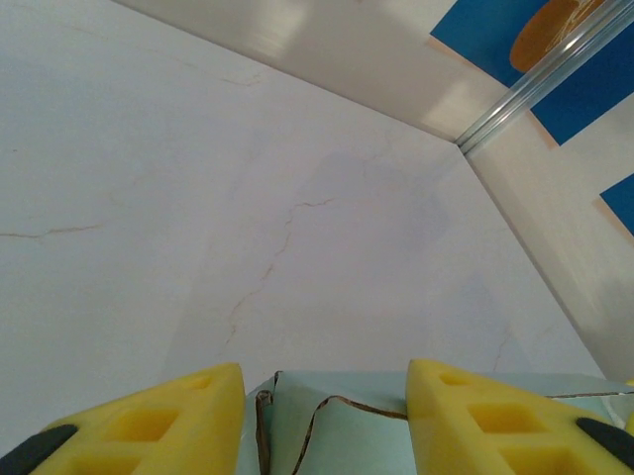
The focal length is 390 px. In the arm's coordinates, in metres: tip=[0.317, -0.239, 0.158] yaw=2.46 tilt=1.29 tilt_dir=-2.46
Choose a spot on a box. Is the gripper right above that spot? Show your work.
Box: at (367, 435)
Spot straight below the gripper: (317, 385)
Offset right in the picture ≈ 0.016 m
Offset up in the picture ≈ -0.008 m
Picture right, in the arm's axes = (cos(yaw), sin(yaw)) = (cos(2.46), sin(2.46)) = (-0.777, 0.630)
Picture up, in the arm's axes = (-sin(yaw), cos(yaw)) = (-0.630, -0.777)
Move = offset right × picture right + offset up × picture up = 0.016 × (-0.777, 0.630) + (-0.008) × (-0.630, -0.777) = (-0.007, 0.016) m
New position = tip + move = (0.317, -0.239) + (-0.007, 0.016) = (0.310, -0.223) m
Distance to move = √((-0.007)² + 0.016²) = 0.017 m
Lined up (within 0.02 m)? 0.017 < 0.02, so yes
